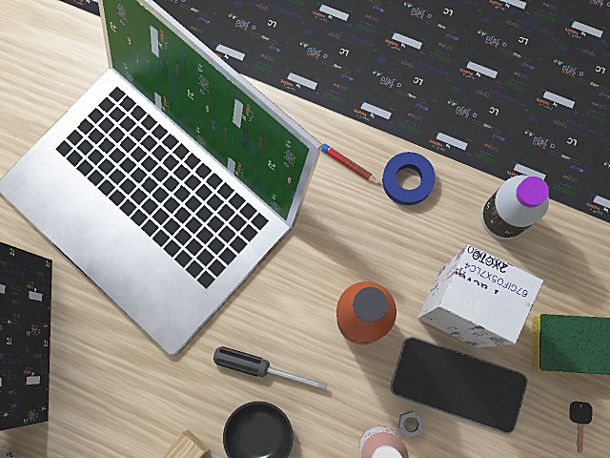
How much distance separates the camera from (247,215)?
0.864 metres

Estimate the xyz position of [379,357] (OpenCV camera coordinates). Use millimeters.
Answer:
(88, 151, 839)

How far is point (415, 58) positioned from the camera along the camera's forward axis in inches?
70.87

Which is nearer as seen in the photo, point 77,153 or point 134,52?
point 134,52

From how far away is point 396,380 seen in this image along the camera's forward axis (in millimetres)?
825

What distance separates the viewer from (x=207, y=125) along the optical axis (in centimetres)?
82.2

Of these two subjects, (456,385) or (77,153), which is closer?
(456,385)

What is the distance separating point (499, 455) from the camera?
812 mm

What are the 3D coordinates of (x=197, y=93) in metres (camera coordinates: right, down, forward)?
(-0.118, -0.149, 0.781)

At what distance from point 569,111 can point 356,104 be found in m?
0.523

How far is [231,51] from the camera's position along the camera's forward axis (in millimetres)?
1828

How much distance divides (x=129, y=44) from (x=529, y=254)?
1.741ft

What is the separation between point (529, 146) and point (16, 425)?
1.369 meters

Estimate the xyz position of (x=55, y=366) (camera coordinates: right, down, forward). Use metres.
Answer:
(-0.299, 0.165, 0.855)

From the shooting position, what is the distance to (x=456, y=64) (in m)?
1.792

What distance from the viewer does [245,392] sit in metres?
0.839

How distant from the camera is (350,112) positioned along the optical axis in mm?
1783

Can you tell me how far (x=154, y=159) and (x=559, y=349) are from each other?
527 mm

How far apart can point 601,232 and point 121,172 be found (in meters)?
0.589

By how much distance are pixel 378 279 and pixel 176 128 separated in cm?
31.3
